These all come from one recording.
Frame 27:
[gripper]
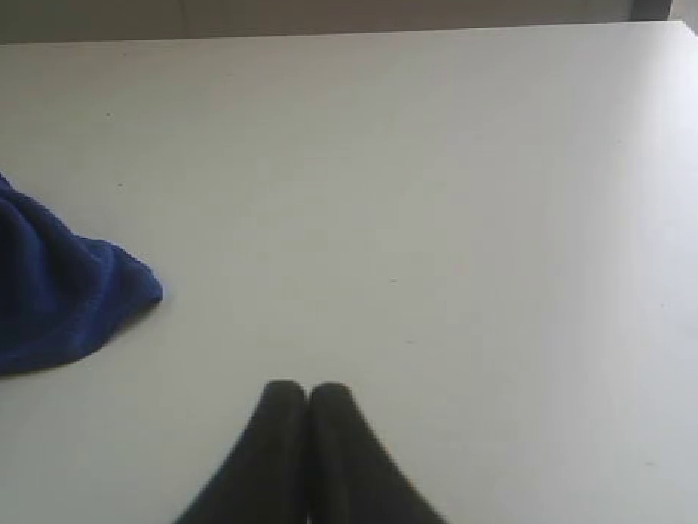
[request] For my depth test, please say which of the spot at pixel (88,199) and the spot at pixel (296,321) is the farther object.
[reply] the spot at pixel (88,199)
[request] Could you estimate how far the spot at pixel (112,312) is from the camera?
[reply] about 14.3 inches
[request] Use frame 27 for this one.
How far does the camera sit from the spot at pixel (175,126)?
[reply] about 21.6 inches
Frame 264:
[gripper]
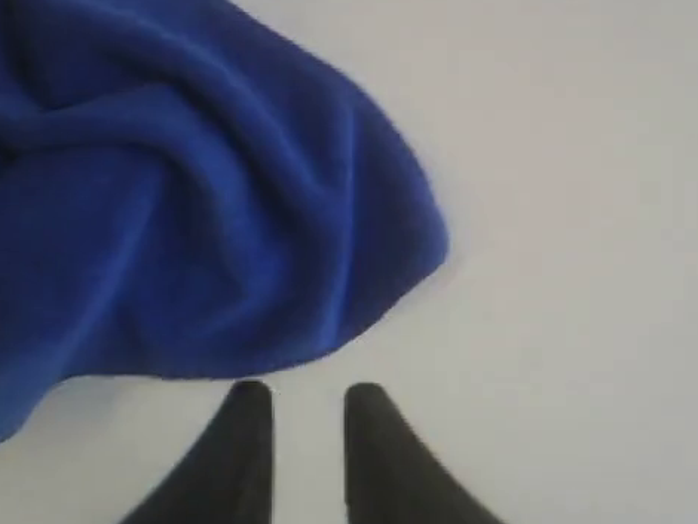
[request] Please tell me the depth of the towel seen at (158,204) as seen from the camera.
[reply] about 9.8 inches
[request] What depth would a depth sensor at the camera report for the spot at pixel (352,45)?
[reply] about 9.9 inches
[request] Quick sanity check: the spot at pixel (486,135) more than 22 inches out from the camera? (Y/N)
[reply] N
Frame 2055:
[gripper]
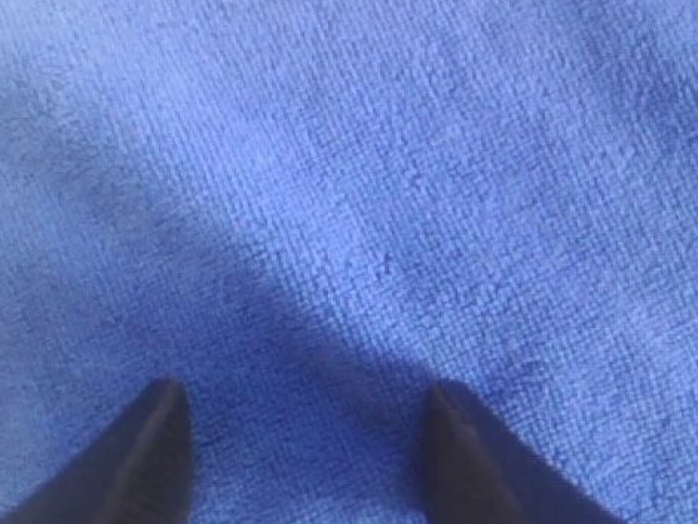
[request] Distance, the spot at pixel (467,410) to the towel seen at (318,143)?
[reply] about 1.9 inches
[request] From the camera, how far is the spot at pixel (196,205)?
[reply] about 4.6 inches
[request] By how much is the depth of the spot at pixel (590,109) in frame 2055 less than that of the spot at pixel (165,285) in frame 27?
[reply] 10.8 inches
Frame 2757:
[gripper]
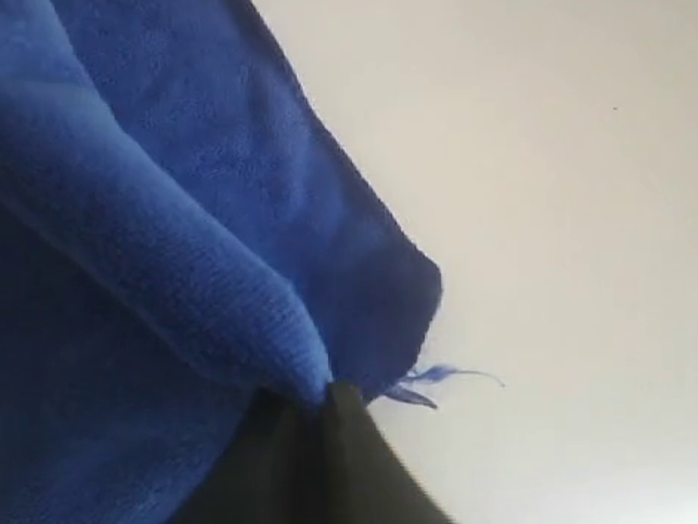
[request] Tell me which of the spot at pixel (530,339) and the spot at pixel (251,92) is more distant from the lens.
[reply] the spot at pixel (530,339)
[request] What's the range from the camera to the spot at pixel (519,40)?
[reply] about 12.9 inches
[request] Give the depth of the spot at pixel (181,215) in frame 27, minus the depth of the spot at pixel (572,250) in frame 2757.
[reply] 5.5 inches
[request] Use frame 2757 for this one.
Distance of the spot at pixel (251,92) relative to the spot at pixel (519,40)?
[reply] about 5.5 inches
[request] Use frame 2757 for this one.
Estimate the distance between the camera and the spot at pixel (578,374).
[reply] about 11.4 inches
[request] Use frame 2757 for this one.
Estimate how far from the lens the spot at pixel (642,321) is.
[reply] about 12.4 inches
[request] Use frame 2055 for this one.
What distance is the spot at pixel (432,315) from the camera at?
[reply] about 4.6 inches
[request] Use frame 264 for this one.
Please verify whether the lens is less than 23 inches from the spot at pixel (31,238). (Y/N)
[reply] Y
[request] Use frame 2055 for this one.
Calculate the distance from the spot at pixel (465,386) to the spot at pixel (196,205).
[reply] about 2.0 inches
